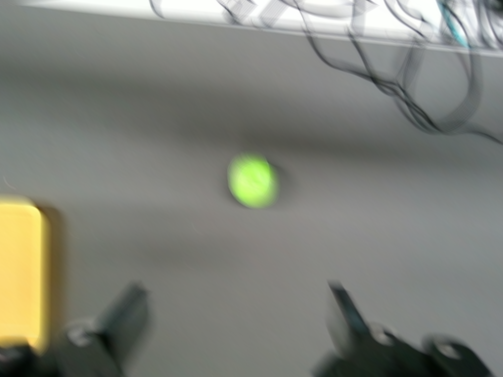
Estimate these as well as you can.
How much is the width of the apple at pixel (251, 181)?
6.4 centimeters
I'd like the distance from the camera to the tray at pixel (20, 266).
52.5 centimeters
